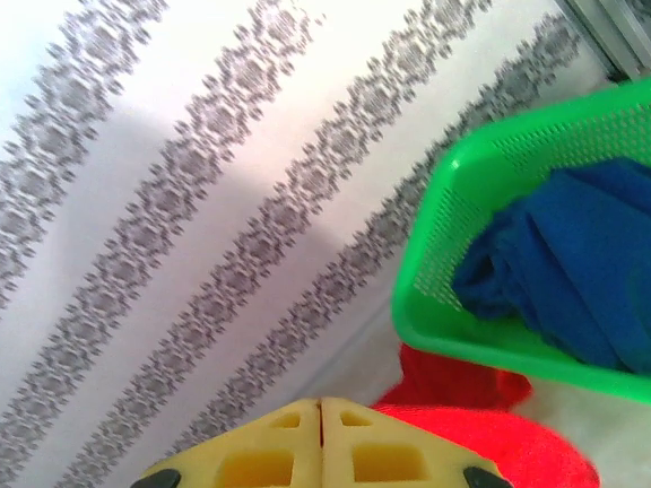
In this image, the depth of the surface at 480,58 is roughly 51.6 cm.
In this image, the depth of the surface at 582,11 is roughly 48.9 cm.
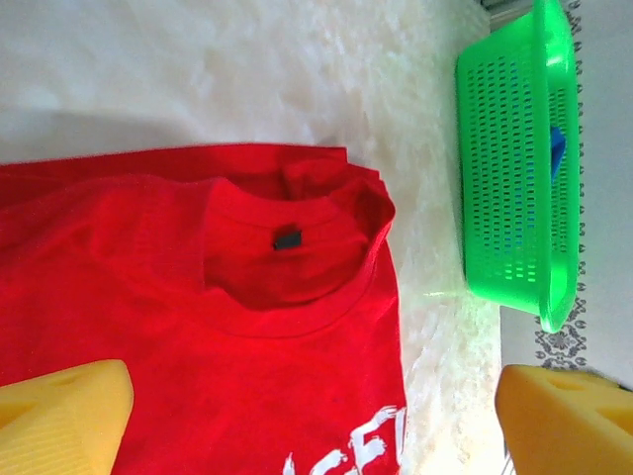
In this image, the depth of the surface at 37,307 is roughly 13.1 cm.
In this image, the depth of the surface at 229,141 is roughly 21.1 cm.
